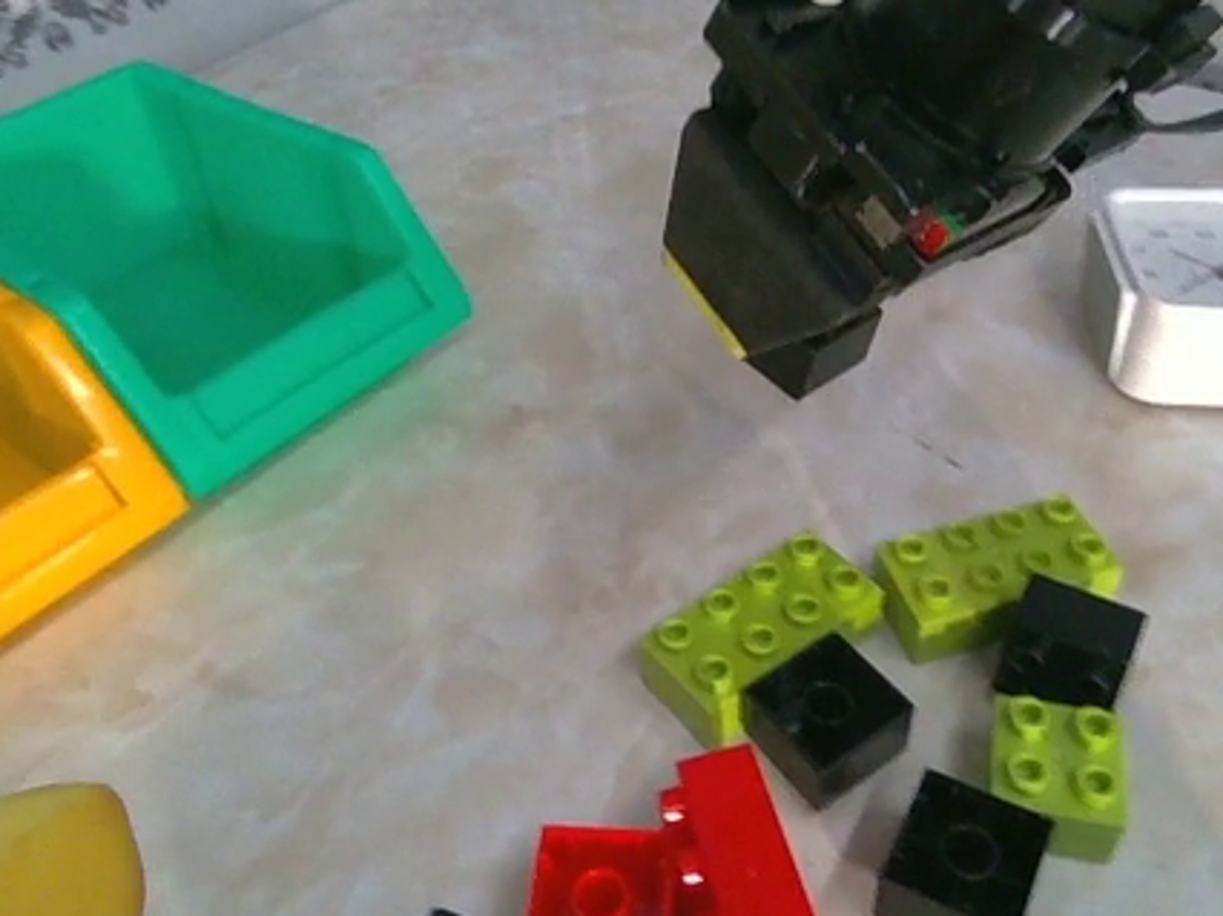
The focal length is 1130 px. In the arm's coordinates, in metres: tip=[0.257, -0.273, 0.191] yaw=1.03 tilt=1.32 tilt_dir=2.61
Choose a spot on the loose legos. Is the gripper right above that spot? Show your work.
Loose legos: pixel (762, 627)
Spot straight below the gripper: below the image
Offset right in the image: about 0.016 m
Offset up in the image: about 0.152 m
Image right, in the arm's axes = (cos(yaw), sin(yaw)) = (cos(1.03), sin(1.03)) = (0.515, 0.857)
Image up, in the arm's axes = (-sin(yaw), cos(yaw)) = (-0.857, 0.515)
Move = offset right * image right + offset up * image up = 0.016 * (0.515, 0.857) + 0.152 * (-0.857, 0.515) = (-0.122, 0.092) m
Goal = tip + move = (0.257, -0.273) + (-0.122, 0.092) = (0.135, -0.181) m
Length of the move = sqrt((-0.122)^2 + 0.092^2) = 0.153 m
Lined up (within 0.02 m)? 0.153 >= 0.02, so no
